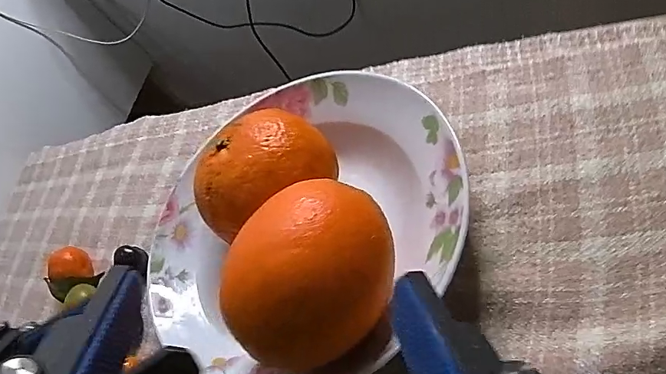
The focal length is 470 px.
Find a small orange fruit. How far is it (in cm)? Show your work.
Location: (266, 151)
Opposite edges: (196, 203), (317, 129)
Apparent span = sqrt((317 - 196)^2 + (203 - 129)^2) = 142 px
Real span ≈ 6.9 cm
Distance = focal length * real span / apparent span = 470 * 6.9 / 142 = 22.8 cm
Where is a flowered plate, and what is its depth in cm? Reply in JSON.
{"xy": [398, 151], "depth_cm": 22.8}
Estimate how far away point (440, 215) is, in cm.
18.9
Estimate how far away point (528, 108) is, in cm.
21.8
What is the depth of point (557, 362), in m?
0.146
